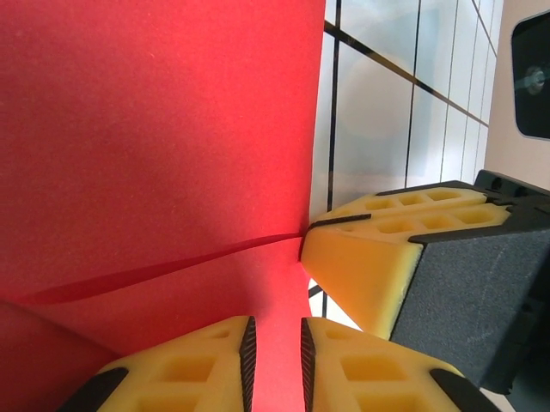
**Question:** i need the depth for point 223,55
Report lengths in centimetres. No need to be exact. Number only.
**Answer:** 9

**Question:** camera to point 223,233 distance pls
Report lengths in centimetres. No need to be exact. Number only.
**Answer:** 9

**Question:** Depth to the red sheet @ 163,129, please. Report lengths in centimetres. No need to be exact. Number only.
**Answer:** 7

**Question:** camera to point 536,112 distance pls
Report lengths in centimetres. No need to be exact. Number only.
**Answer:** 12

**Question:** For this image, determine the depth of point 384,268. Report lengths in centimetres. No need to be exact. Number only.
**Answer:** 10

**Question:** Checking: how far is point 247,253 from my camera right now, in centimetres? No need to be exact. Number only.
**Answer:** 10

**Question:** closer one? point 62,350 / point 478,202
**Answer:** point 62,350

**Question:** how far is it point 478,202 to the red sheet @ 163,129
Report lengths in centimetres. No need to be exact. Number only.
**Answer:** 10

